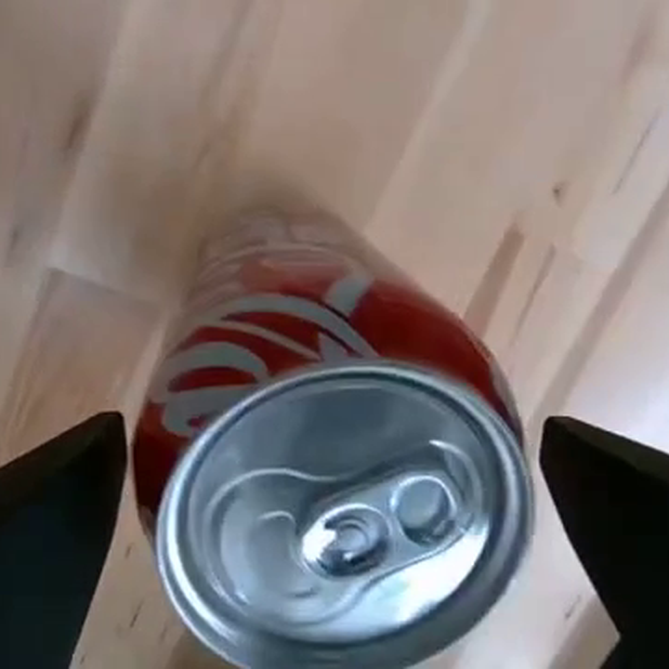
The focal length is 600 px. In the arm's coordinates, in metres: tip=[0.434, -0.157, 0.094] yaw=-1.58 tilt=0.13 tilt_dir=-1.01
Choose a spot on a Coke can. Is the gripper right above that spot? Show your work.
Coke can: pixel (337, 493)
Where the gripper would land: (350, 436)
Error right in the image ≈ -0.006 m
Error up in the image ≈ 0.001 m
Image right, in the arm's axes = (cos(yaw), sin(yaw)) = (cos(-1.58), sin(-1.58)) = (-0.009, -1.000)
Image up, in the arm's axes = (-sin(yaw), cos(yaw)) = (1.000, -0.009)
Move = error right × image right + error up × image up = -0.006 × (-0.009, -1.000) + 0.001 × (1.000, -0.009) = (0.001, 0.006) m
Target = tip + move = (0.434, -0.157) + (0.001, 0.006) = (0.435, -0.151) m
Length of the move = √(0.001² + 0.006²) = 0.006 m
Lined up (within 0.02 m)? 0.006 < 0.02, so yes
